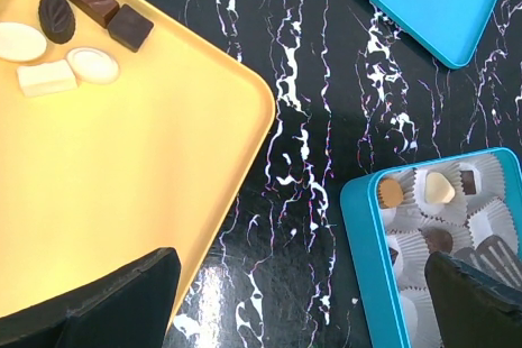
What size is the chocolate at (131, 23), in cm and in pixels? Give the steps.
Real size ≈ 2.7 cm
Edges: (120, 41), (138, 13)
Size in the image = √((138 - 120)² + (41 - 13)²) = 33 px
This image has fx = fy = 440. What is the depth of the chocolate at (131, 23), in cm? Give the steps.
Distance from the camera = focal length · real size / size in the image = 440 · 2.7 / 33 = 36.0 cm
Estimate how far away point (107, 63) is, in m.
0.34
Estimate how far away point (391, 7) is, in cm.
47.1
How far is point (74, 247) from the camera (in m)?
0.33
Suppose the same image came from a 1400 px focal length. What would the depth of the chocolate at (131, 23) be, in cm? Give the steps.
Distance from the camera = focal length · real size / size in the image = 1400 · 2.7 / 33 = 114.5 cm
